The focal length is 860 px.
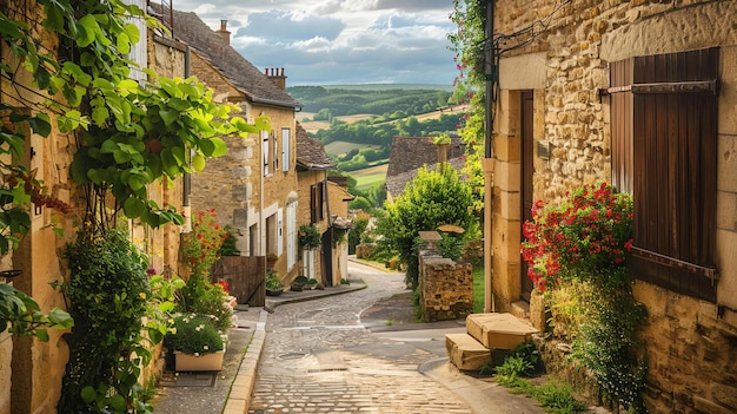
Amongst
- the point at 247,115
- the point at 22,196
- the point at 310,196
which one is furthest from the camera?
the point at 310,196

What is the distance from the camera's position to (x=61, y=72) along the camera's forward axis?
13.9 ft

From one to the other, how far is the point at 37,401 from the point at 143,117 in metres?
1.69

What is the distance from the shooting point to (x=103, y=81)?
4.52 m

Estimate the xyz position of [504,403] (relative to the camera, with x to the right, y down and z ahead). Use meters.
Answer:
(1.20, 1.73, 7.53)

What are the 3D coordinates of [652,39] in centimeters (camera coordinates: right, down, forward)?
(200, -117, 602)

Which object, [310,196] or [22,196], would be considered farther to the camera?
[310,196]

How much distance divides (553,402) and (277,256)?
1450 centimetres

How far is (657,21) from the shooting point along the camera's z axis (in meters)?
5.95

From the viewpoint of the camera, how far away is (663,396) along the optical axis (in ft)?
19.9

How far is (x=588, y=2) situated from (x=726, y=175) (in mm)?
2760

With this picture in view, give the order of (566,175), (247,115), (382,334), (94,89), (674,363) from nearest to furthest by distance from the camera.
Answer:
(94,89) < (674,363) < (566,175) < (382,334) < (247,115)

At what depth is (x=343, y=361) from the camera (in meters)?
10.4

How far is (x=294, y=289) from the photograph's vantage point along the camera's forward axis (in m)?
22.7

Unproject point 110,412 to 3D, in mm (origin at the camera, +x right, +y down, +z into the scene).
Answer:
(-1578, 1251, 5227)

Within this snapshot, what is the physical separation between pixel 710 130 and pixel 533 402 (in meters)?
3.13

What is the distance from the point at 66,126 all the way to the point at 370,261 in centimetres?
3651

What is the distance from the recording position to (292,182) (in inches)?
928

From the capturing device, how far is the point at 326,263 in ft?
93.8

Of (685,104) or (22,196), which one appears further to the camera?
(685,104)

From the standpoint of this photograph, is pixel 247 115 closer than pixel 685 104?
No

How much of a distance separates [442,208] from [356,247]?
23.9 meters

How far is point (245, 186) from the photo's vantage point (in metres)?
18.3
